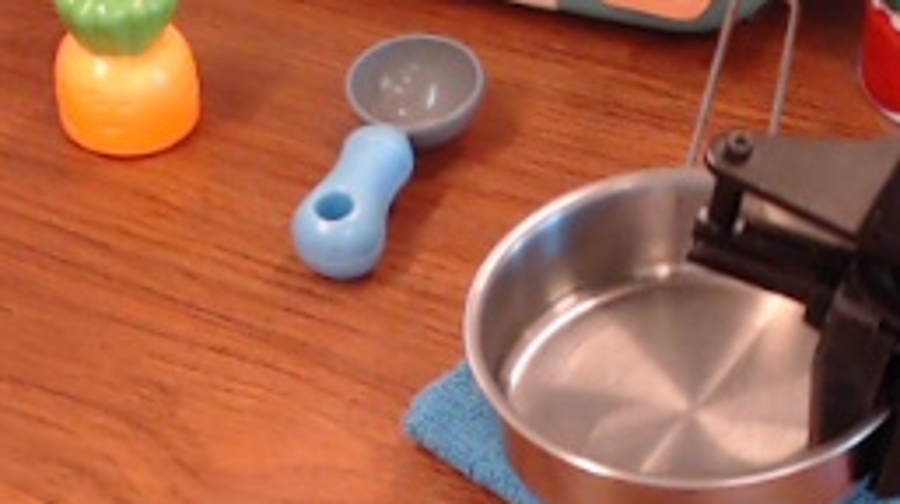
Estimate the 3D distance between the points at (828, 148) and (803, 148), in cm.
0.5
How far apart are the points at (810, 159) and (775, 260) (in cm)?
2.3
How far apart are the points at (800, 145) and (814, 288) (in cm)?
3.0
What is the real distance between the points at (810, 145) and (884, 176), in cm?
1.6
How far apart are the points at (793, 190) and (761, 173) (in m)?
0.007
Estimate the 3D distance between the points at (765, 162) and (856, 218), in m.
0.022
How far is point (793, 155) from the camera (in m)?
0.422
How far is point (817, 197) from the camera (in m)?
0.415
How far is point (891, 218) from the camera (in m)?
0.406
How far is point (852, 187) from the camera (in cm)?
41.9
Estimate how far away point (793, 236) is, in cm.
43.4
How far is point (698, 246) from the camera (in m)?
0.440
